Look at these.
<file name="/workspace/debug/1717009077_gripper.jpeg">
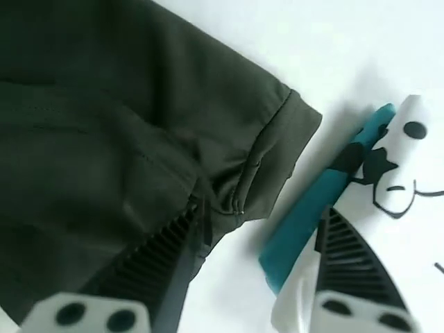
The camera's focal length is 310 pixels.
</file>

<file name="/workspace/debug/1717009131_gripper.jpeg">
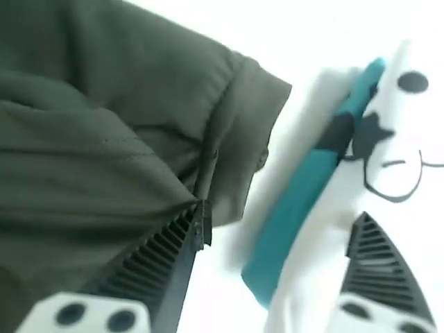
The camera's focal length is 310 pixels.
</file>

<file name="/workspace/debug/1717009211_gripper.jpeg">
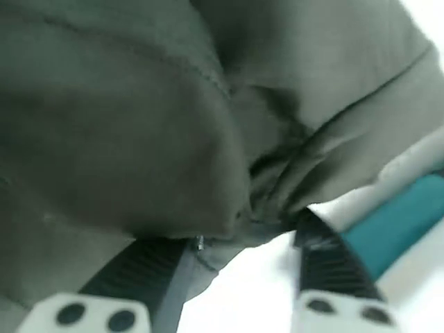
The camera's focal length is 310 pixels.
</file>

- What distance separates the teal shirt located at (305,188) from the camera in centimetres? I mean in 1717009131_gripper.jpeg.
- 15.2 cm
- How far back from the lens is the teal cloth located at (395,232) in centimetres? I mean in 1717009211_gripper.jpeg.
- 12.6 cm
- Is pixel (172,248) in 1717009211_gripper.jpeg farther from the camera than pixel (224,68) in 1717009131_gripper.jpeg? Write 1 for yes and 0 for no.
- 0
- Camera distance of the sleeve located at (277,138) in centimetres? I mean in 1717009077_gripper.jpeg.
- 18.8 cm
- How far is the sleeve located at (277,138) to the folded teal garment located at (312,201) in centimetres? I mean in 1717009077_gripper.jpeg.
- 4.4 cm
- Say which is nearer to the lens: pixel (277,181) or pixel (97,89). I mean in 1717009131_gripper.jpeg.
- Pixel (97,89)
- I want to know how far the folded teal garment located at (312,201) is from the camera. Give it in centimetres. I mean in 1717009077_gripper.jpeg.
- 19.3 cm
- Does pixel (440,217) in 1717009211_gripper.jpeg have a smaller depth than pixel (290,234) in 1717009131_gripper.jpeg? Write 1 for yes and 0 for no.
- 1
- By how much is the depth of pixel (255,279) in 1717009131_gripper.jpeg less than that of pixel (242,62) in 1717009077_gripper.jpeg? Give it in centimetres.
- 2.6 cm
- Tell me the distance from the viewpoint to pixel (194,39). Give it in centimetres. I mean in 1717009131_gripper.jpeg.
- 14.0 cm
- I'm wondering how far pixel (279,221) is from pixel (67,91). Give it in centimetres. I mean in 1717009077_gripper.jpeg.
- 14.8 cm
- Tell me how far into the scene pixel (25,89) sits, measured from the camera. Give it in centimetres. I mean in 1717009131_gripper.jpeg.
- 12.8 cm
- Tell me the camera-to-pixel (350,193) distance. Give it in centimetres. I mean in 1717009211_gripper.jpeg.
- 14.0 cm
